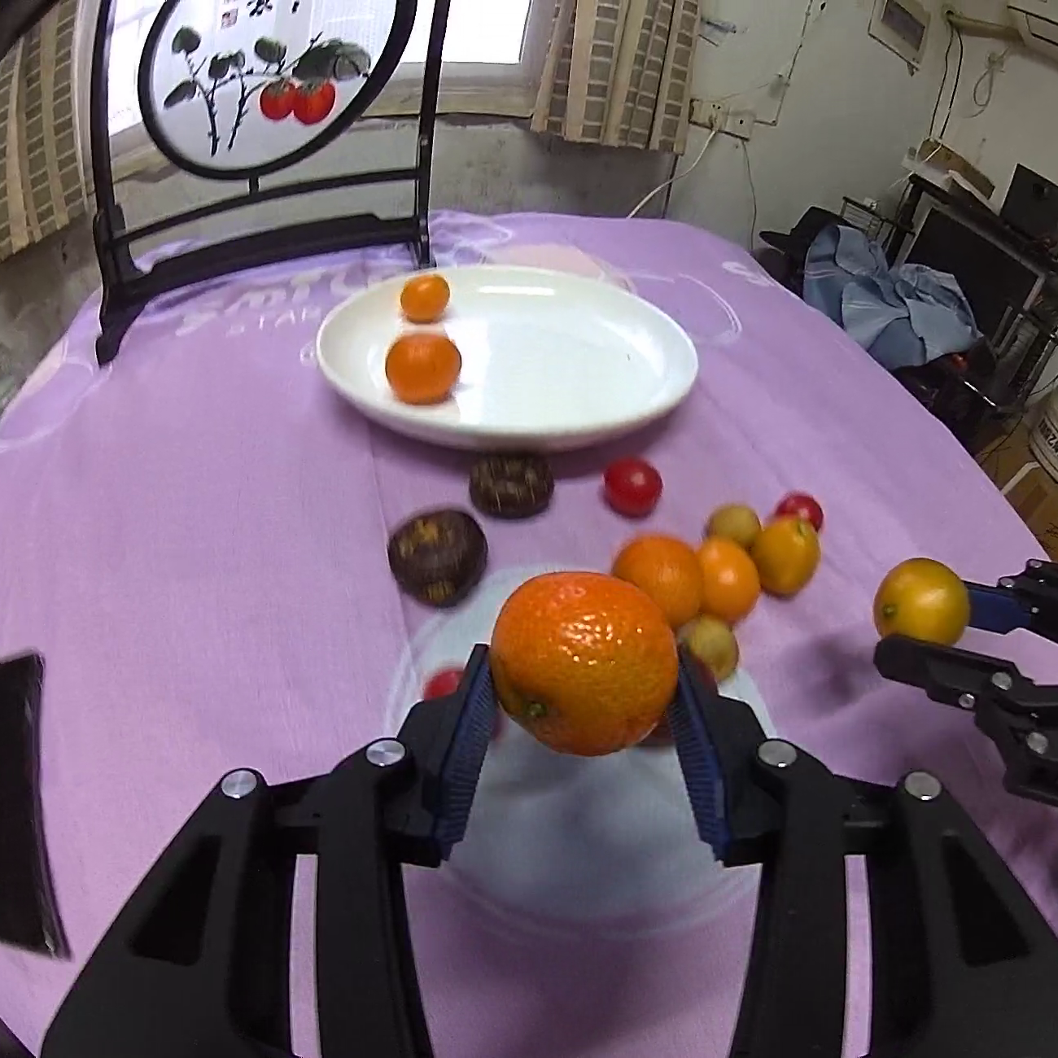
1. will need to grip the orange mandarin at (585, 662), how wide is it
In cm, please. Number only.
4.0
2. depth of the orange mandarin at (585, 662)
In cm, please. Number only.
9.3
